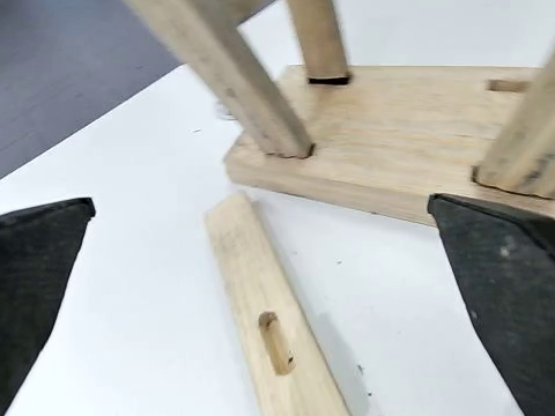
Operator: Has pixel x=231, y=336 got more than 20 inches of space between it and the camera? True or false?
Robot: false
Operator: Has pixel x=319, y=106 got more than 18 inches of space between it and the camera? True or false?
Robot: false
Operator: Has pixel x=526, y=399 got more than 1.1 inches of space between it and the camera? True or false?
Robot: true
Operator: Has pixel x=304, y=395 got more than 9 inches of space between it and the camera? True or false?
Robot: false
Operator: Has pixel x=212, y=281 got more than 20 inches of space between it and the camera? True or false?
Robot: false
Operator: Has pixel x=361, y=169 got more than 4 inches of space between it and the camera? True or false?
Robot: true
